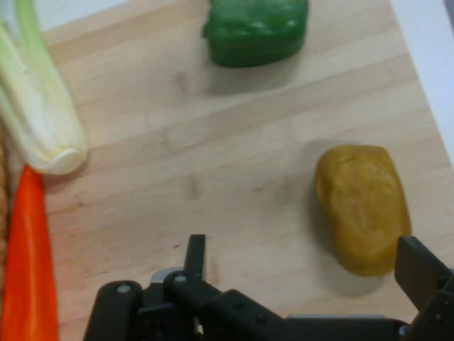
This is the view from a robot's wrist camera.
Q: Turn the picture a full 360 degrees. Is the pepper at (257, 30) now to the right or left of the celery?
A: Right
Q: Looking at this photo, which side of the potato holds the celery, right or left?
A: Left
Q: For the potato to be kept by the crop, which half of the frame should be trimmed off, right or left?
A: Left
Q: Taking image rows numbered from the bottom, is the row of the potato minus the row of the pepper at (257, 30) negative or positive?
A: Negative
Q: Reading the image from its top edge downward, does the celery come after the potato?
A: No
